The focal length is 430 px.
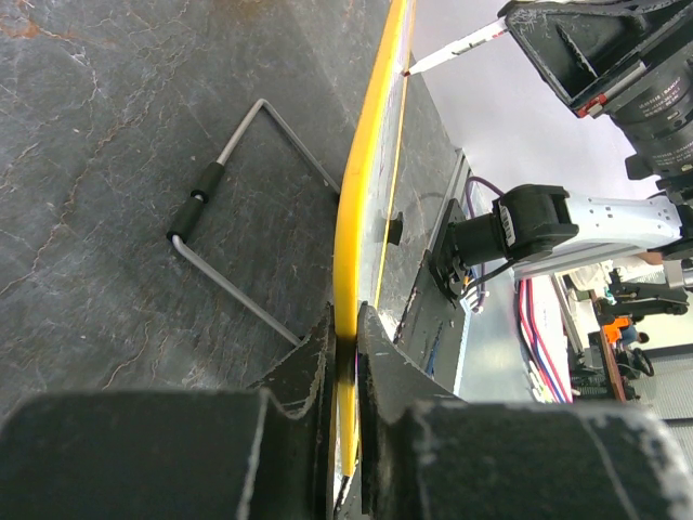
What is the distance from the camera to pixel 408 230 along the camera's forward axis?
19.27 inches

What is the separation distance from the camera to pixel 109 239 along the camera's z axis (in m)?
0.19

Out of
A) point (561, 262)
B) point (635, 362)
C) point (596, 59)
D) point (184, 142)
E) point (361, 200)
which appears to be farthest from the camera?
point (635, 362)

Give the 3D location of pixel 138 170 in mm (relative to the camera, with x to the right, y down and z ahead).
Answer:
(-107, -45, 209)

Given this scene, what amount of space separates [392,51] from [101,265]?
0.15 metres

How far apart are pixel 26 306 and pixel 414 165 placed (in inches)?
18.85

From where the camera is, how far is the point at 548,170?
2.571 feet

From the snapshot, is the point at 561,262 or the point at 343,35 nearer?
the point at 343,35

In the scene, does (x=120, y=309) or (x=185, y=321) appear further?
(x=185, y=321)

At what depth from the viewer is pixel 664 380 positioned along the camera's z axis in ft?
12.88

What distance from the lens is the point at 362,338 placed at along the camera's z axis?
0.11 metres

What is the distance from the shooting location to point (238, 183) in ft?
0.88

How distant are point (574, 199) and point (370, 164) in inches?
19.21

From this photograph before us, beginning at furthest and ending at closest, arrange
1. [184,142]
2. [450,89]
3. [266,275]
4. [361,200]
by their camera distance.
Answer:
[450,89] > [266,275] > [184,142] > [361,200]

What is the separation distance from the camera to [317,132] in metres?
0.37

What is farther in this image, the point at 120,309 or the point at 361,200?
the point at 120,309

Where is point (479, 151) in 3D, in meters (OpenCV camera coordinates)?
(0.237, -0.207, 0.798)

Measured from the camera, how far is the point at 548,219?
1.591 ft

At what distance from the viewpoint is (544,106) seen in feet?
2.39

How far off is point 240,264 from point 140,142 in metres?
0.08

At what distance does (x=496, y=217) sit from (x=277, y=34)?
0.33 meters

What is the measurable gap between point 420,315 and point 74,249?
340 mm

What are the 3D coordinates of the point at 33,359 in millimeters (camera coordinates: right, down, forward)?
(-116, 36, 152)
